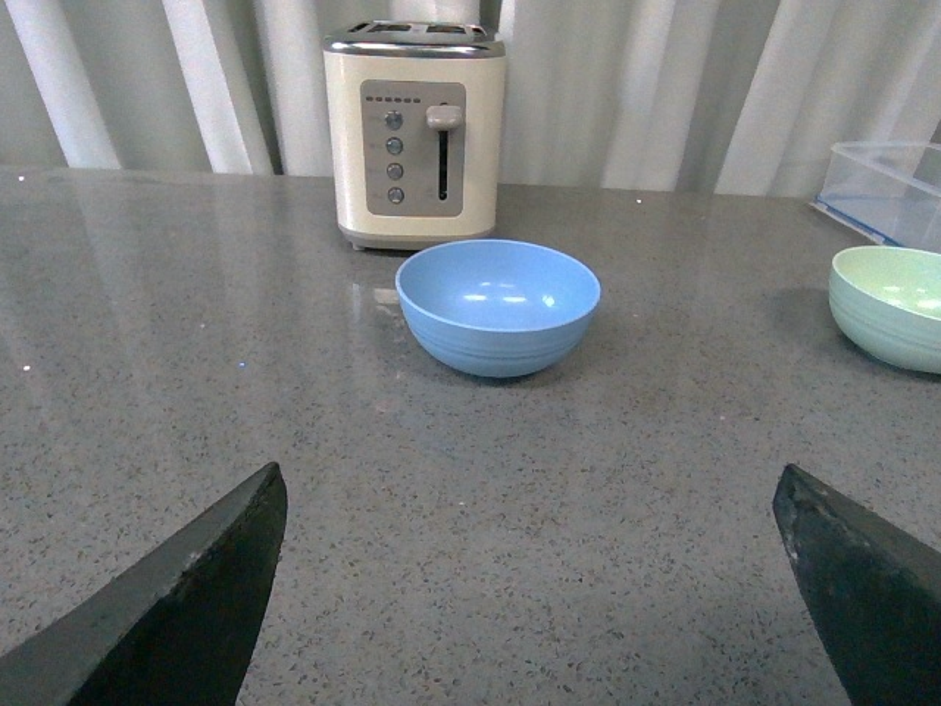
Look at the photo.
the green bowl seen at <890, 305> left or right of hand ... Right
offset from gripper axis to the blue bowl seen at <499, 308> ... 1 centimeter to the right, then 12 centimeters down
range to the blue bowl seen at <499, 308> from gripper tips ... 35 centimeters
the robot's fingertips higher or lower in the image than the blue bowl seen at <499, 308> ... Lower
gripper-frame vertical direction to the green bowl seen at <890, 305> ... Down
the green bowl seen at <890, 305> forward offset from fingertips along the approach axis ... 28 centimeters
